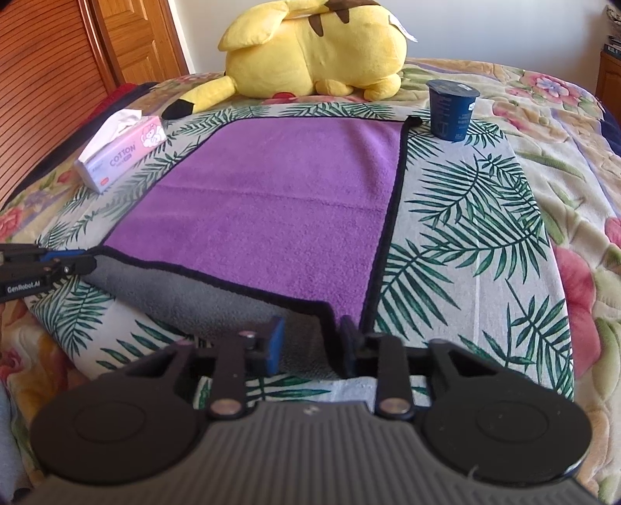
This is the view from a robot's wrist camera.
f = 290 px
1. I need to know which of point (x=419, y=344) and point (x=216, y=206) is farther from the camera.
point (x=216, y=206)
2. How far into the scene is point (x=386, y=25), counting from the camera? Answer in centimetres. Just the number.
37.2
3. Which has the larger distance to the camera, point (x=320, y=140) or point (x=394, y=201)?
point (x=320, y=140)
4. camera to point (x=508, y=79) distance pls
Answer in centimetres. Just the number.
49.5
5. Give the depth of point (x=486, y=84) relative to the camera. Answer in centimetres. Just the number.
48.0
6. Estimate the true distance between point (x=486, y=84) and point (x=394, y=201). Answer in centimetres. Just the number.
53.6
